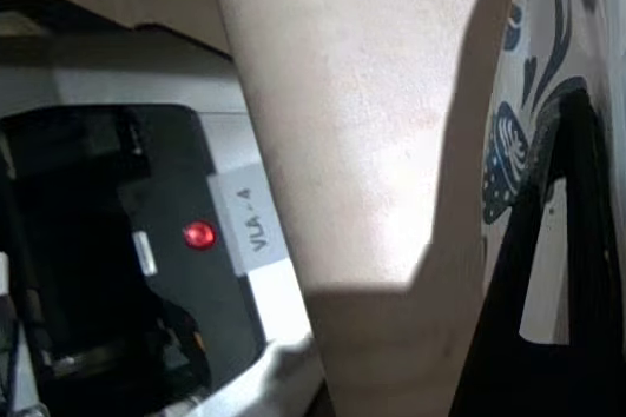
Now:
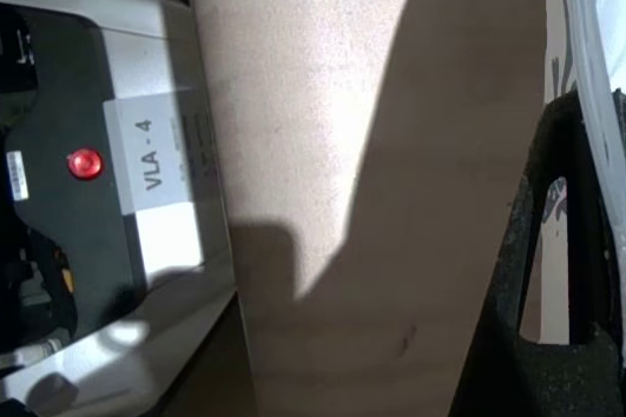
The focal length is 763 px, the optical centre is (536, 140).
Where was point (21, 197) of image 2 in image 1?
[151, 272]
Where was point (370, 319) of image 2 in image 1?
[416, 334]
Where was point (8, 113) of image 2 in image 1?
[132, 199]
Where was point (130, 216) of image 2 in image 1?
[243, 277]
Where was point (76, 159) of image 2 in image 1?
[190, 232]
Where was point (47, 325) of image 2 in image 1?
[189, 384]
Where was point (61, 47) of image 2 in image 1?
[167, 135]
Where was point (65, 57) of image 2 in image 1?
[171, 143]
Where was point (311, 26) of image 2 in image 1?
[334, 92]
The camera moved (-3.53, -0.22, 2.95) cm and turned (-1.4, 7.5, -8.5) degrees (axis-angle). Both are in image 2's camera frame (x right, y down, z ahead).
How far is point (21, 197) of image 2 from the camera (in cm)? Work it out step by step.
Same point in image 1: (151, 272)
Lens distortion: too large to triangulate
Estimated depth ≈ 63.0 cm
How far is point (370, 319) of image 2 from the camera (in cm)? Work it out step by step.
Same point in image 1: (416, 334)
Lens distortion: small
With the camera's turn undone = (416, 334) rotated by (1.4, -7.5, 8.5) degrees = (285, 292)
Disparity in x = 285 − 370 = -85 px
Pixels from centre = 285 − 536 = -251 px
Depth = (focal length × move right − pixels from centre × move ahead) / disparity = (763 × (-3.53) − (-251) × 2.95) / (-85) = (-2693.39 − (-740.45)) / (-85) = -1952.94 / (-85) = 23.0 cm
